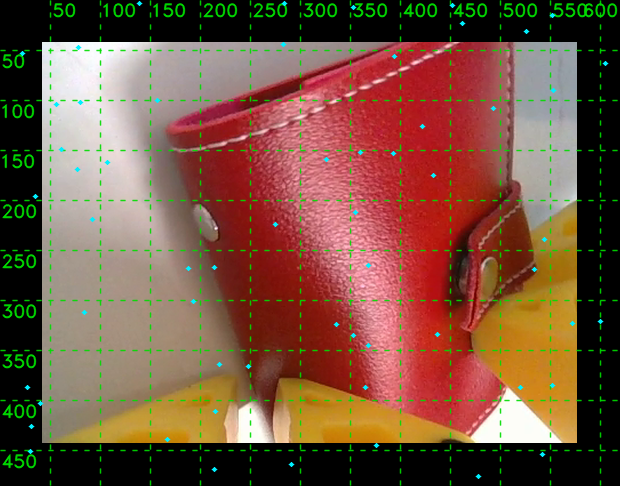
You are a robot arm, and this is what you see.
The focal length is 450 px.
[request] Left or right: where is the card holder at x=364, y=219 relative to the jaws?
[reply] right
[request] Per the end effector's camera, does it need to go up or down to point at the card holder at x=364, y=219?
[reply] up
